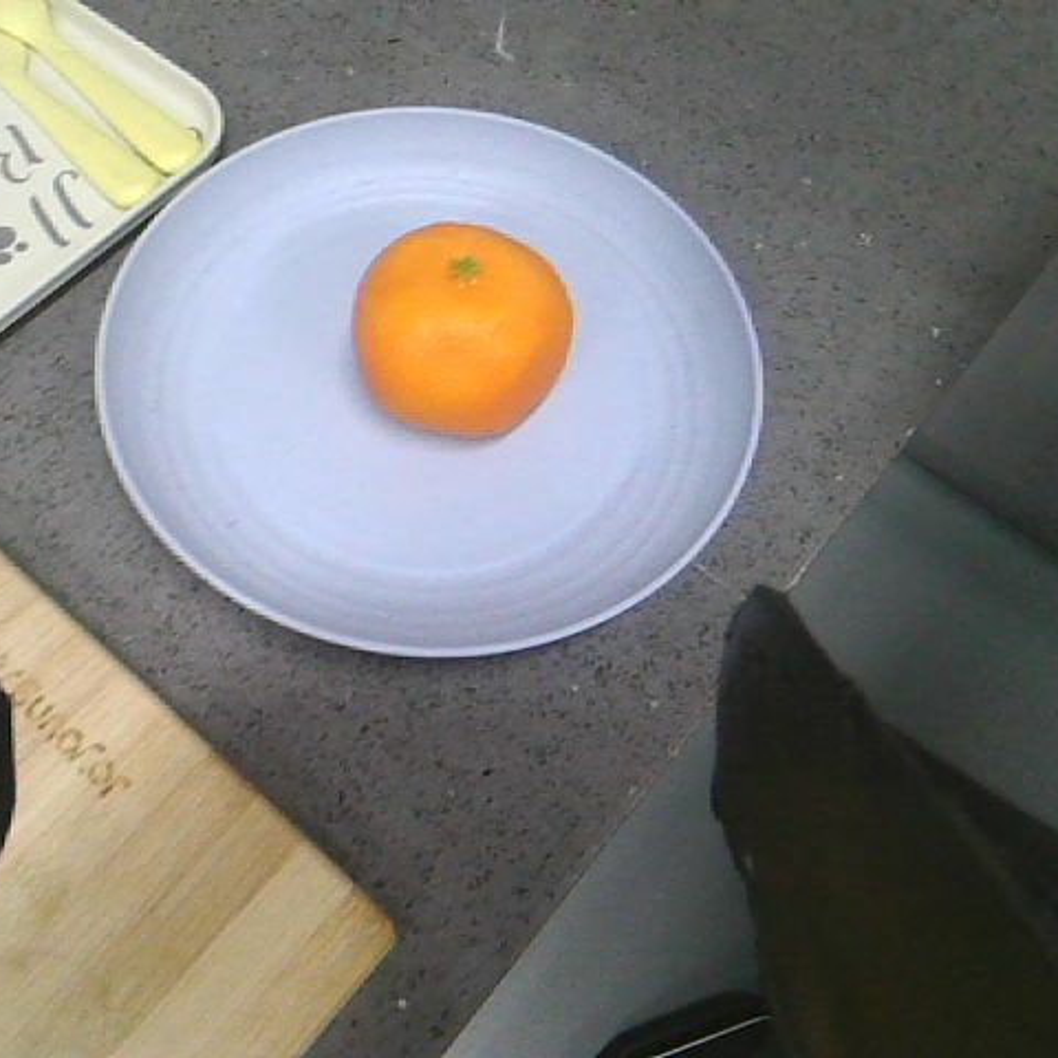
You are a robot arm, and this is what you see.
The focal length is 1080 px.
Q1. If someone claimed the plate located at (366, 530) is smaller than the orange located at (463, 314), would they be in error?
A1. Yes

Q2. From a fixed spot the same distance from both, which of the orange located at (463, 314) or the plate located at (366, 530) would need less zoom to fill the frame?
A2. The plate

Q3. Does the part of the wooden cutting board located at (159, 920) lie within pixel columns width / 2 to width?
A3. No

